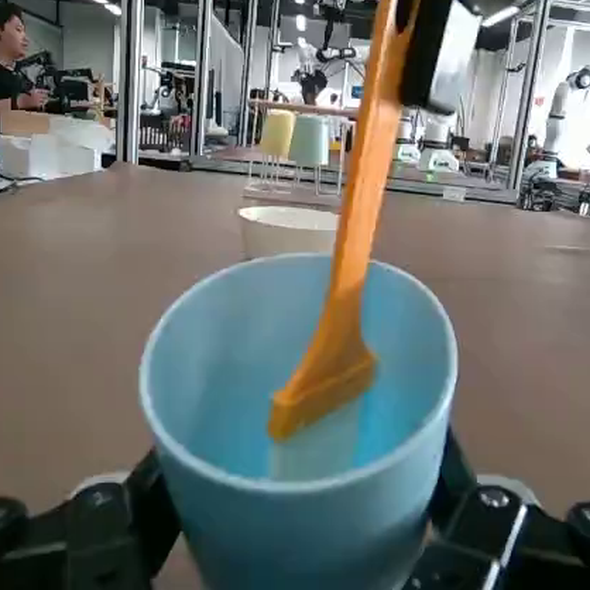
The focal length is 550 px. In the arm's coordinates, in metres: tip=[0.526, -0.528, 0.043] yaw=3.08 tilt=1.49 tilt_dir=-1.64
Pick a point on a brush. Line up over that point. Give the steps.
Brush: pixel (356, 208)
Spot straight below the gripper: (315, 436)
Gap right in the image ≈ 0.004 m
Gap up in the image ≈ -0.022 m, ignoring height (the point only appears above the landing spot because of the viewpoint)
Image right, in the arm's axes = (cos(yaw), sin(yaw)) = (cos(3.08), sin(3.08)) = (-0.998, 0.062)
Image up, in the arm's axes = (-sin(yaw), cos(yaw)) = (-0.062, -0.998)
Move = gap right × image right + gap up × image up = 0.004 × (-0.998, 0.062) + (-0.022) × (-0.062, -0.998) = (-0.003, 0.022) m
Target = tip + move = (0.526, -0.528) + (-0.003, 0.022) = (0.523, -0.506) m
Length of the move = √((-0.003)² + 0.022²) = 0.022 m
Lined up already (within 0.02 m)? 0.022 ≥ 0.02, so no
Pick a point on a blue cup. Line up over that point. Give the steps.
Blue cup: pixel (299, 522)
Spot straight below the gripper: (315, 436)
Gap right in the image ≈ 0.000 m
Gap up in the image ≈ -0.063 m
Image right, in the arm's axes = (cos(yaw), sin(yaw)) = (cos(3.08), sin(3.08)) = (-0.998, 0.062)
Image up, in the arm's axes = (-sin(yaw), cos(yaw)) = (-0.062, -0.998)
Move = gap right × image right + gap up × image up = 0.000 × (-0.998, 0.062) + (-0.063) × (-0.062, -0.998) = (0.004, 0.063) m
Target = tip + move = (0.526, -0.528) + (0.004, 0.063) = (0.530, -0.465) m
Length of the move = √(0.004² + 0.063²) = 0.063 m
Lined up already (within 0.02 m)? 0.063 ≥ 0.02, so no
